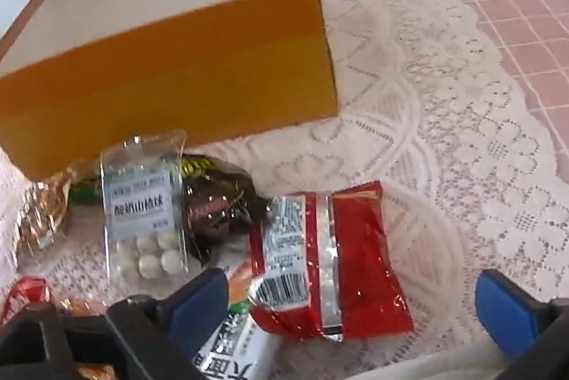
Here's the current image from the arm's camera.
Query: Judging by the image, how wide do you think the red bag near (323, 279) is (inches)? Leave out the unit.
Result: 2.9
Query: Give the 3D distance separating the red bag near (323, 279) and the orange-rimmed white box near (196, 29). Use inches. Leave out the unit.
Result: 7.2
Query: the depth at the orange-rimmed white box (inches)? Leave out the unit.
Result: 11.4
